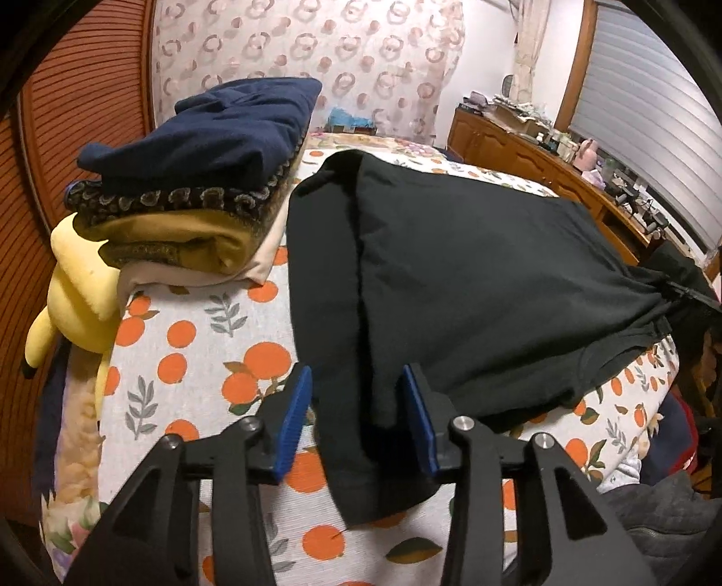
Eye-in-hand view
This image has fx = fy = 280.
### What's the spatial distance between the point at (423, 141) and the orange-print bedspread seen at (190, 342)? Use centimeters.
~236.5 centimeters

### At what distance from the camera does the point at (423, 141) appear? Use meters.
I'd estimate 1.991 meters.

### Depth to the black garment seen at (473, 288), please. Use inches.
It's about 6.8 inches away.

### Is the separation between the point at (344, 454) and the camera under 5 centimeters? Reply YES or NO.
NO

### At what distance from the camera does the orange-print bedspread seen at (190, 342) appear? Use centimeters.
14.0 centimeters, roughly.

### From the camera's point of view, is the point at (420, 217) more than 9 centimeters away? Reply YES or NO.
YES

